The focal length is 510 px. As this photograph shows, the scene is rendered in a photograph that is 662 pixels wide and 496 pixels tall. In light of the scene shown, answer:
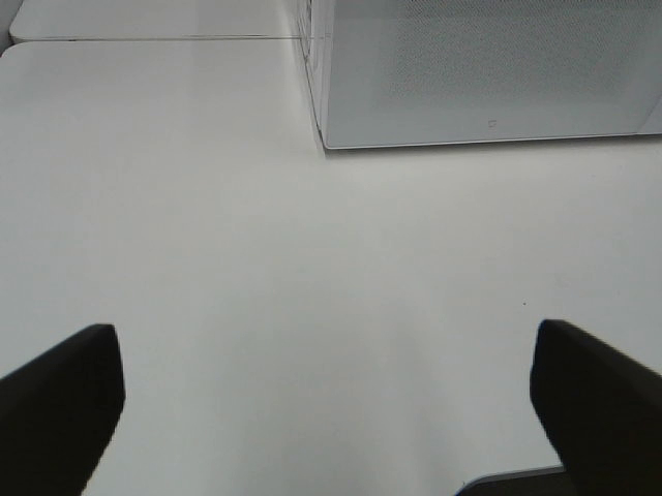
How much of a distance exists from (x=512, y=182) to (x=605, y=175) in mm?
100

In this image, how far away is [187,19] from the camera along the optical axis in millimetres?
691

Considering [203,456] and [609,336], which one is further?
[609,336]

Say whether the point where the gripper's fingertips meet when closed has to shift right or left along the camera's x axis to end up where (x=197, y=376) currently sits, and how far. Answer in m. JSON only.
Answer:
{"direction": "left", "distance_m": 0.091}

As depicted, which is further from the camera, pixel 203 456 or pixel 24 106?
pixel 24 106

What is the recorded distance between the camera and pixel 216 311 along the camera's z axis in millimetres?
389

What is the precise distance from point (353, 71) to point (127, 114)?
0.853 feet

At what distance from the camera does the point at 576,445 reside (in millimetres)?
105

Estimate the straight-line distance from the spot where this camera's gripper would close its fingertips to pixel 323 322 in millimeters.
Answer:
271

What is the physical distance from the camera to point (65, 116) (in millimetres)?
539

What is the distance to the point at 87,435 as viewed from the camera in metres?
0.104

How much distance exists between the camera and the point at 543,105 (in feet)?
1.641

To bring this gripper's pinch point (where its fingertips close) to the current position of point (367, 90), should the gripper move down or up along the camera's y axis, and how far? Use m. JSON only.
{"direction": "up", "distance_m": 0.151}

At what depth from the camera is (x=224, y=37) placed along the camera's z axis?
662 millimetres

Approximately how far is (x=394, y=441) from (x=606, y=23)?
38.3 cm

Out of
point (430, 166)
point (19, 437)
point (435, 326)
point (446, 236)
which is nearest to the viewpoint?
point (19, 437)

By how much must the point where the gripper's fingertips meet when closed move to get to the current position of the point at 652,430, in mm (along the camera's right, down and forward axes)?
(52, 1, -39)

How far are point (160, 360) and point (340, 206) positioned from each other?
20.6 centimetres

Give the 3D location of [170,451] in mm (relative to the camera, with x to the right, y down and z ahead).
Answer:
(-98, 140, 319)

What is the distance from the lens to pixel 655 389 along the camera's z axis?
0.087 meters

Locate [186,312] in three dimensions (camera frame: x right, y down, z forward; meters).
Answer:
(-0.108, 0.066, 0.387)

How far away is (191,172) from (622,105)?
1.409 ft

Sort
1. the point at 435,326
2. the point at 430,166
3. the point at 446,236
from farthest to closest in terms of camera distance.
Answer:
the point at 430,166 → the point at 446,236 → the point at 435,326

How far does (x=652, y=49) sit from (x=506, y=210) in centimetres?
19.2

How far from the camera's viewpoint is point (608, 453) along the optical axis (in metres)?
0.094

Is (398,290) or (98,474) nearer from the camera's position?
(98,474)

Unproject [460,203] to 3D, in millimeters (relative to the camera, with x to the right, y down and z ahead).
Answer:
(124, -21, 482)
